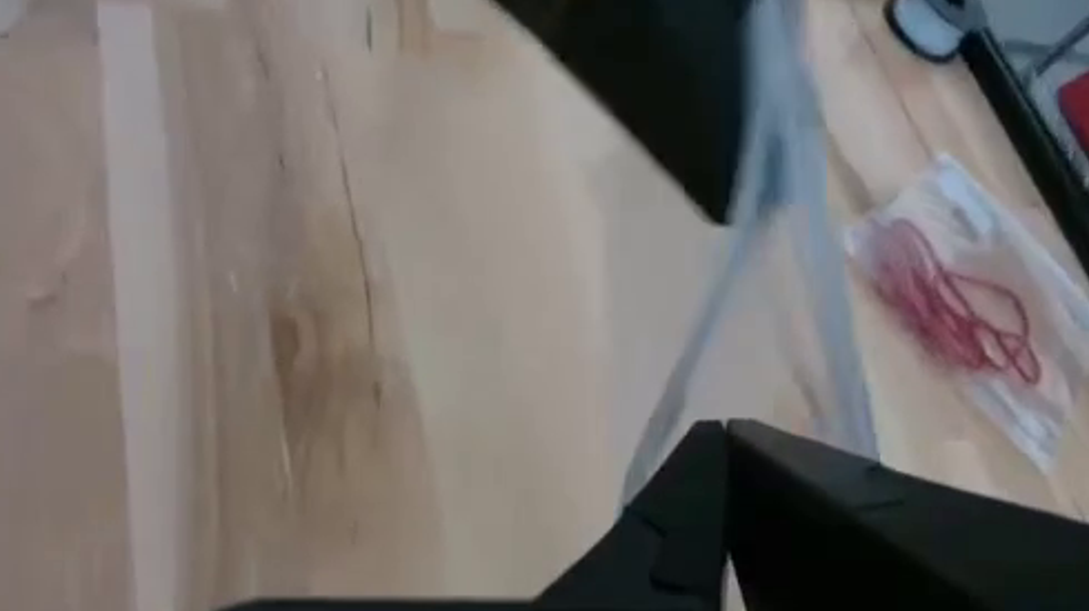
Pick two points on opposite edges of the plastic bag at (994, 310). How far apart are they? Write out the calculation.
Actual span ≈ 15.4 cm
Edge pixels: (892, 204), (1074, 393)
Span in pixels = √((1074 - 892)² + (393 - 204)²) = 262 px
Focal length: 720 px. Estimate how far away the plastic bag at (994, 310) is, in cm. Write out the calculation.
Distance from the camera = focal length · actual span / span in pixels = 720 · 15.4 / 262 = 42.3 cm
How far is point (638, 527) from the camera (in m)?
0.07
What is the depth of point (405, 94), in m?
0.32
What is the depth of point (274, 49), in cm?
29.8
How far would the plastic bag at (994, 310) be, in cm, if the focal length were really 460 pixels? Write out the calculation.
Distance from the camera = focal length · actual span / span in pixels = 460 · 15.4 / 262 = 27.0 cm
